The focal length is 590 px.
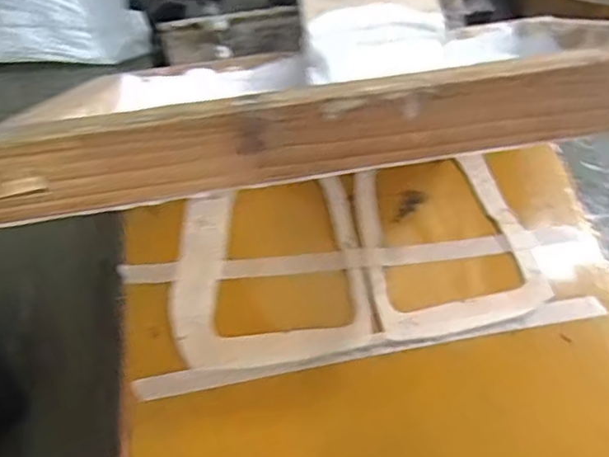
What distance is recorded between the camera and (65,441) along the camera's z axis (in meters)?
0.435

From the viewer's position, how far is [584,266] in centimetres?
43.3

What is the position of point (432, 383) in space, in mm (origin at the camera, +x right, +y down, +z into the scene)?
(88, 105, 400)

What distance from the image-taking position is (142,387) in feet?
1.310

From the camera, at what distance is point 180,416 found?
38.3 centimetres

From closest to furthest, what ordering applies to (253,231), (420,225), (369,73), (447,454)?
(447,454) < (369,73) < (253,231) < (420,225)

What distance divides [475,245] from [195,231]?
21.3 cm

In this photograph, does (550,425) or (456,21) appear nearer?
(550,425)

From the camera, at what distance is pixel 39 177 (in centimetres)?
22.5

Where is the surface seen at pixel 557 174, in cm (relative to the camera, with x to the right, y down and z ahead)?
(20.1, -4.3, 45.9)

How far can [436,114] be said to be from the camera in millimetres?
226

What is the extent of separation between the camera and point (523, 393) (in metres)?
0.394

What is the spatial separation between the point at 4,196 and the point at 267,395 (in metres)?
0.224

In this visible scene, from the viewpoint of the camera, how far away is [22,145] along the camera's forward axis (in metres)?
0.221

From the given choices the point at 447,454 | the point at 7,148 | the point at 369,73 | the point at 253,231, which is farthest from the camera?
the point at 253,231

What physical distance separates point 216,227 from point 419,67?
0.633ft

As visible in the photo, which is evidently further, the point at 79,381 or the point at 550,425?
the point at 79,381

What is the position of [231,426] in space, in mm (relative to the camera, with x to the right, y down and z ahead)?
(-45, 126, 380)

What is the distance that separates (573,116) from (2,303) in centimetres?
45.6

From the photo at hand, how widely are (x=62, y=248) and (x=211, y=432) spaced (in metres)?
0.245

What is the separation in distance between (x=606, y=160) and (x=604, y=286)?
161mm

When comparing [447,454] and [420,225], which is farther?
[420,225]

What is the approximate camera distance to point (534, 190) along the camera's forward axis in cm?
46.4
